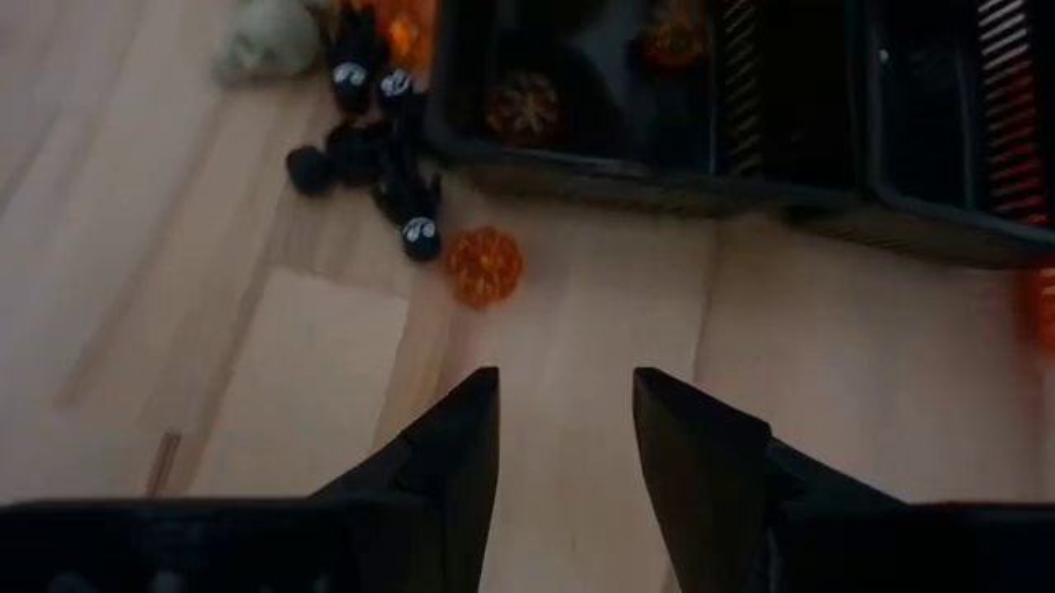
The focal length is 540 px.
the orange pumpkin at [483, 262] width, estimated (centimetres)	2.4
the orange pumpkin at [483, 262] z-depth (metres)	0.166
